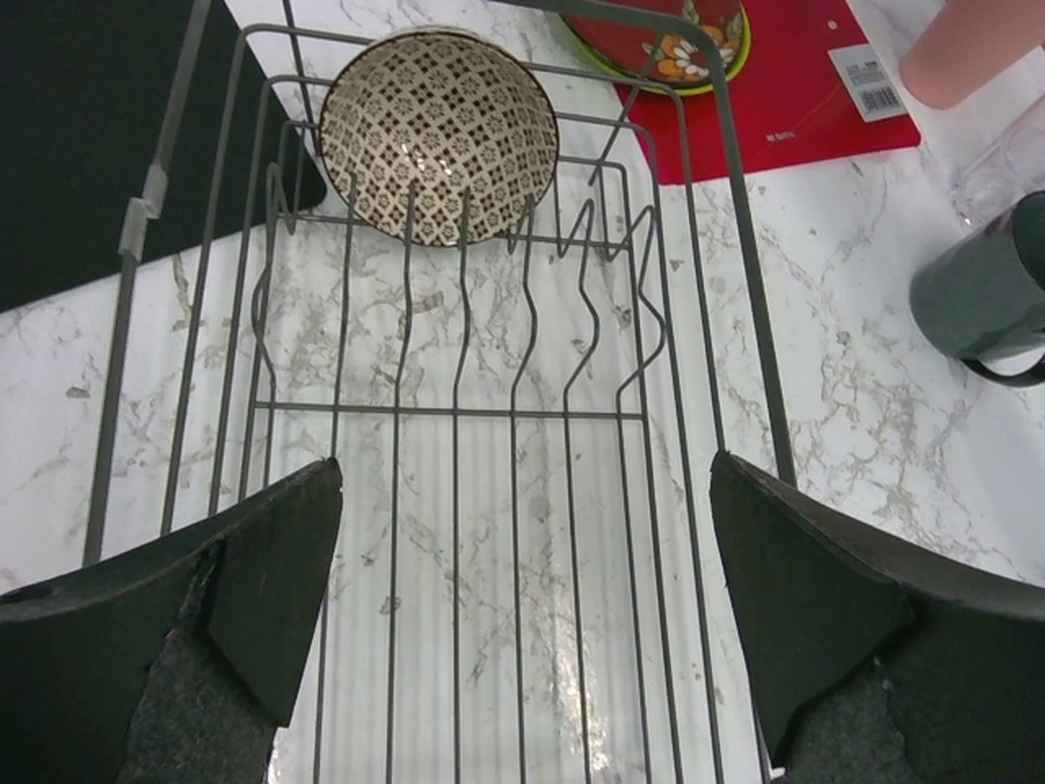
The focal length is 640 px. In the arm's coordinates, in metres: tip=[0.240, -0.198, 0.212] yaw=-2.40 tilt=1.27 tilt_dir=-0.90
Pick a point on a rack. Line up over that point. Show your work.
Rack: at (516, 412)
Going straight down, the gripper lands at: (438, 570)
Offset right in the picture ≈ 0.039 m
Offset up in the picture ≈ 0.087 m
Picture right, in the arm's axes = (cos(yaw), sin(yaw)) = (cos(-2.40), sin(-2.40)) = (-0.737, -0.675)
Picture up, in the arm's axes = (-sin(yaw), cos(yaw)) = (0.675, -0.737)
Move = offset right × picture right + offset up × picture up = 0.039 × (-0.737, -0.675) + 0.087 × (0.675, -0.737) = (0.030, -0.090) m
Target = tip + move = (0.240, -0.198) + (0.030, -0.090) = (0.270, -0.288) m
Length of the move = √(0.030² + (-0.090)²) = 0.095 m
Lined up to begin with (within 0.02 m)? 0.095 ≥ 0.02, so no
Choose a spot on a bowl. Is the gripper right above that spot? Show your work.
Bowl: at (433, 115)
Going straight down, the gripper lands at: (438, 570)
Offset right in the picture ≈ -0.024 m
Offset up in the picture ≈ 0.201 m
Picture right, in the arm's axes = (cos(yaw), sin(yaw)) = (cos(-2.40), sin(-2.40)) = (-0.737, -0.675)
Picture up, in the arm's axes = (-sin(yaw), cos(yaw)) = (0.675, -0.737)
Move = offset right × picture right + offset up × picture up = -0.024 × (-0.737, -0.675) + 0.201 × (0.675, -0.737) = (0.153, -0.132) m
Target = tip + move = (0.240, -0.198) + (0.153, -0.132) = (0.393, -0.330) m
Length of the move = √(0.153² + (-0.132)²) = 0.202 m
Lined up (within 0.02 m)? 0.202 ≥ 0.02, so no
